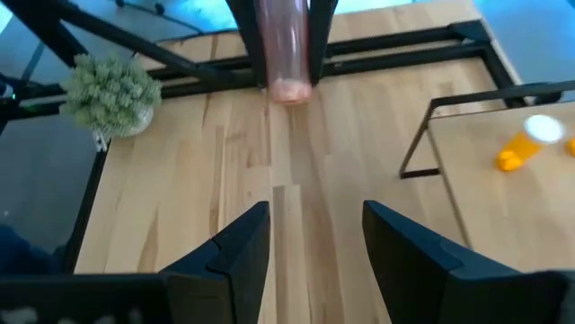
How far ahead along the tool axis is the white cap from the TCP in m? 0.14 metres
How much left-right adjustment before the fingers are lined up with the white cap in m? right: 0.19 metres
